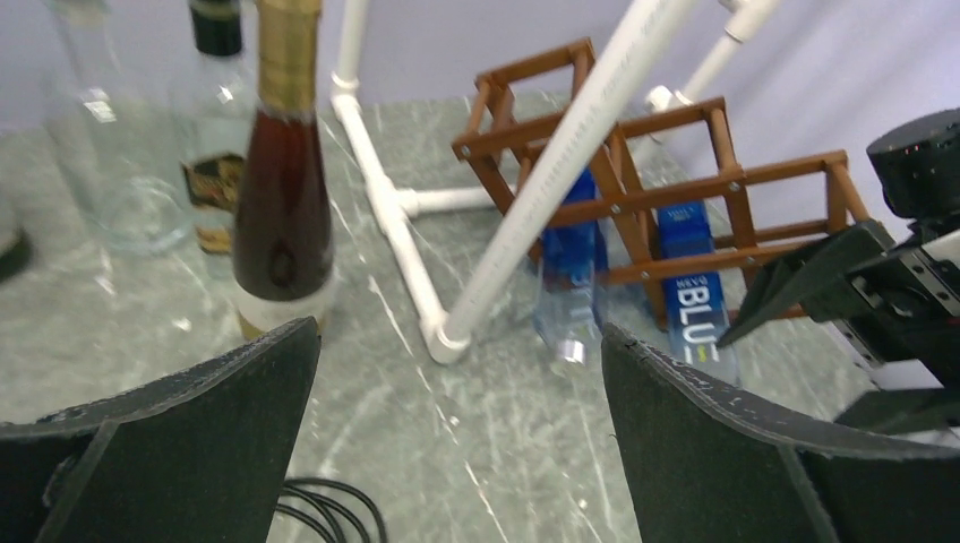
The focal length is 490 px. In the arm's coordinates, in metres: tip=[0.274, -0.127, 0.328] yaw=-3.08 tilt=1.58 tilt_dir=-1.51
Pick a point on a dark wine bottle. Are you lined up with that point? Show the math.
Dark wine bottle: at (281, 223)
Where the gripper would land if lowered vertically: (350, 539)
Offset right in the image ≈ -0.088 m
Offset up in the image ≈ 0.145 m
Image right, in the arm's axes = (cos(yaw), sin(yaw)) = (cos(-3.08), sin(-3.08)) = (-0.998, -0.062)
Image up, in the arm's axes = (-sin(yaw), cos(yaw)) = (0.062, -0.998)
Move = offset right · image right + offset up · image up = -0.088 · (-0.998, -0.062) + 0.145 · (0.062, -0.998) = (0.097, -0.139) m
Goal = tip + move = (0.274, -0.127) + (0.097, -0.139) = (0.371, -0.266) m
Distance to move = √(0.097² + (-0.139)²) = 0.169 m
Lined up (within 0.02 m)? 0.169 ≥ 0.02, so no
